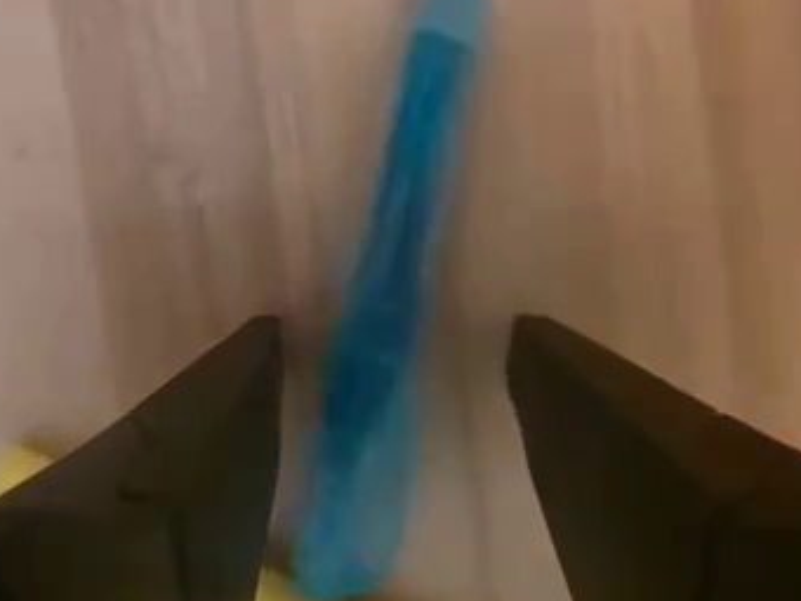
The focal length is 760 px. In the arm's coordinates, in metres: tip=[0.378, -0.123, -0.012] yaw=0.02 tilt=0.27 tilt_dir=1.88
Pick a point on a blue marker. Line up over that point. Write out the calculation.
Blue marker: pixel (394, 272)
Spot straight below the gripper: (406, 348)
Gap right in the image ≈ -0.002 m
Gap up in the image ≈ 0.011 m
Image right, in the arm's axes = (cos(yaw), sin(yaw)) = (cos(0.02), sin(0.02)) = (1.000, 0.020)
Image up, in the arm's axes = (-sin(yaw), cos(yaw)) = (-0.020, 1.000)
Move = gap right × image right + gap up × image up = -0.002 × (1.000, 0.020) + 0.011 × (-0.020, 1.000) = (-0.002, 0.011) m
New position = tip + move = (0.378, -0.123) + (-0.002, 0.011) = (0.376, -0.112) m
Length of the move = √((-0.002)² + 0.011²) = 0.011 m
Already lined up (within 0.02 m)? 0.011 < 0.02, so yes
